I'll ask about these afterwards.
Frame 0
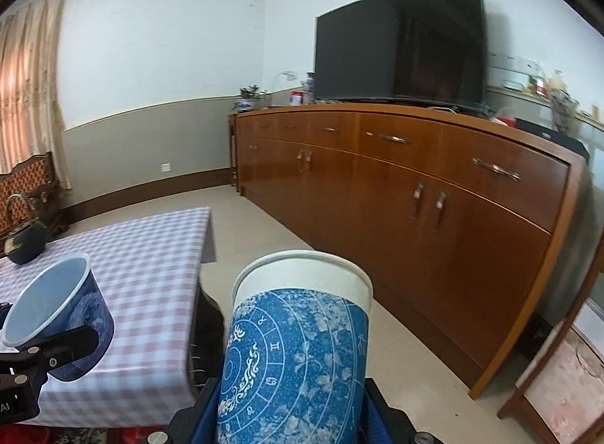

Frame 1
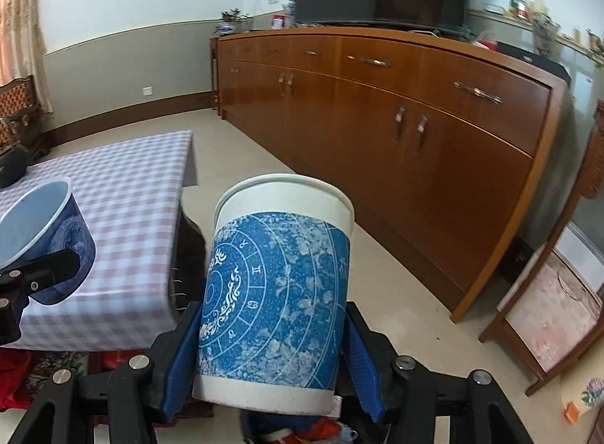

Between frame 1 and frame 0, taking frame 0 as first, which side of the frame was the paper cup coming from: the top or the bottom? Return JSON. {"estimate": "the bottom"}
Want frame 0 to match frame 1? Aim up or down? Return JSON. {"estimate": "down"}
